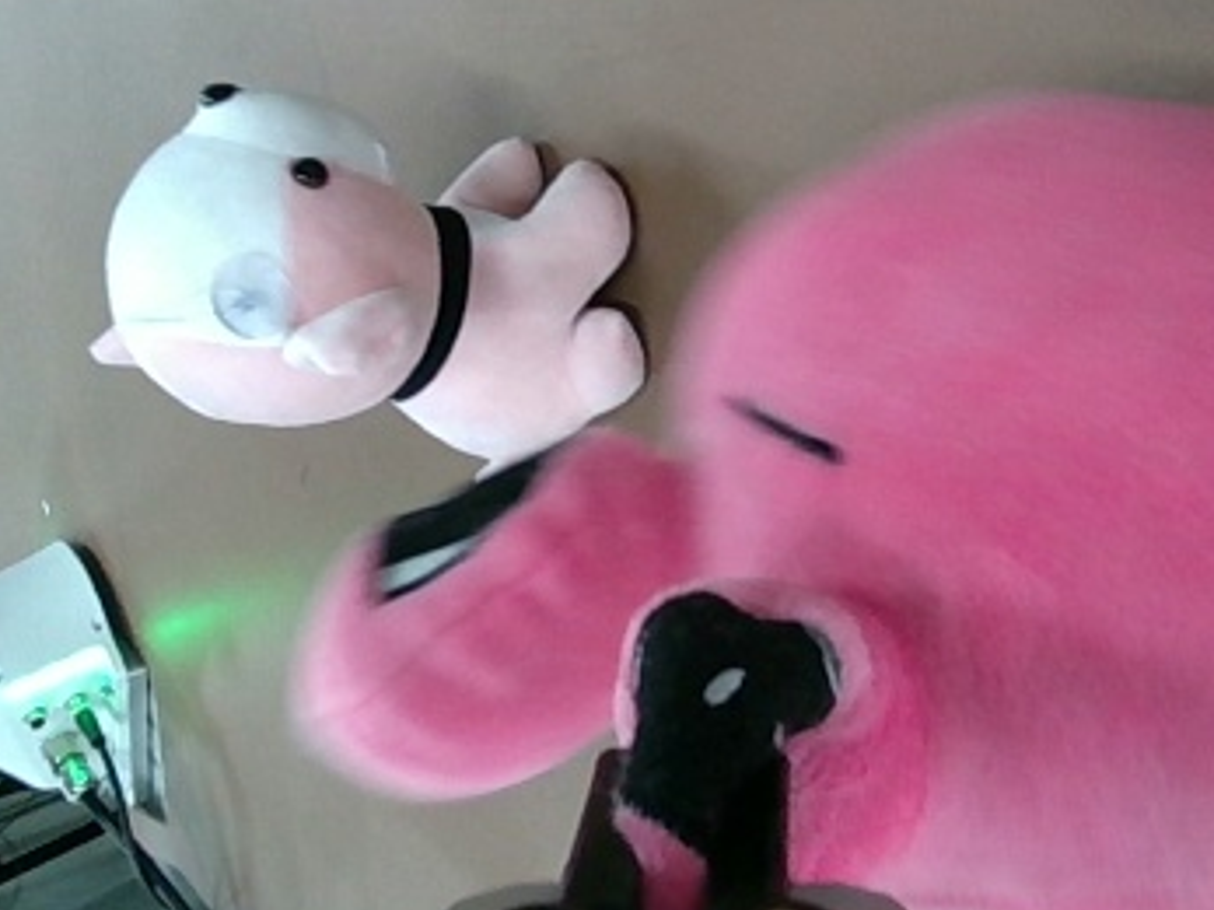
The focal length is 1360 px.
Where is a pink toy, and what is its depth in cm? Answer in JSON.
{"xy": [288, 292], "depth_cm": 41.5}
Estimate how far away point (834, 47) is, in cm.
42.3
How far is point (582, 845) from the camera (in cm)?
13.7
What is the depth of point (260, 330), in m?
0.407
